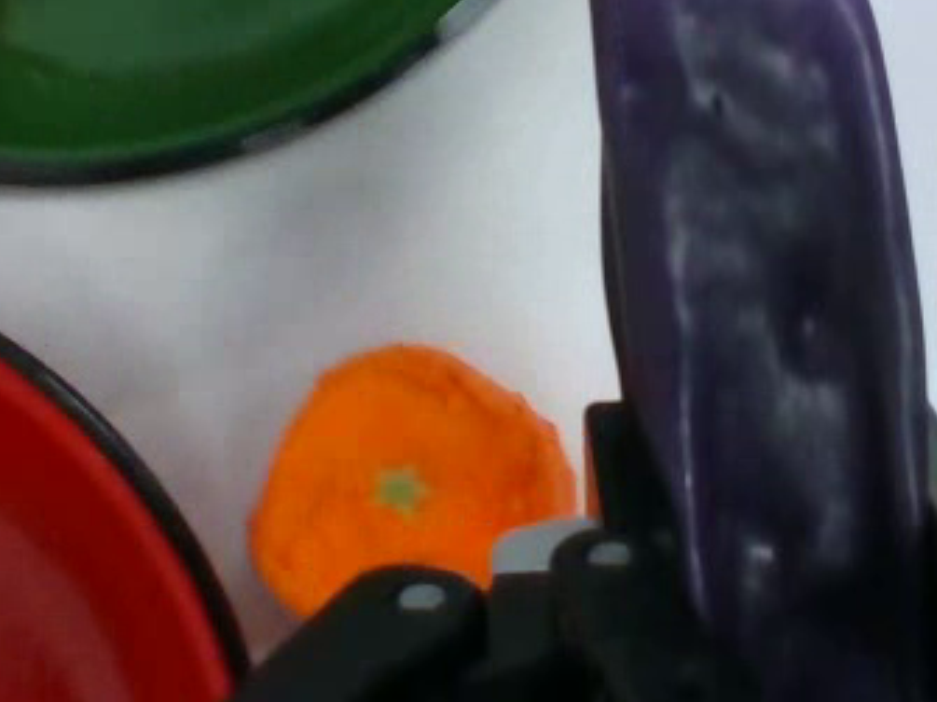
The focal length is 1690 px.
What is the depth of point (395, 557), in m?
0.29
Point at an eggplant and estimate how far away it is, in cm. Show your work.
Position in the image: (759, 275)
Endpoints: (602, 207), (900, 174)
Apparent span = sqrt((900 - 602)^2 + (207 - 174)^2) = 300 px
Actual span ≈ 2.9 cm
Depth = focal length * actual span / apparent span = 1690 * 2.9 / 300 = 16.3 cm
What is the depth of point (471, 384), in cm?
29.9
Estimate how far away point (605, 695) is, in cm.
12.4
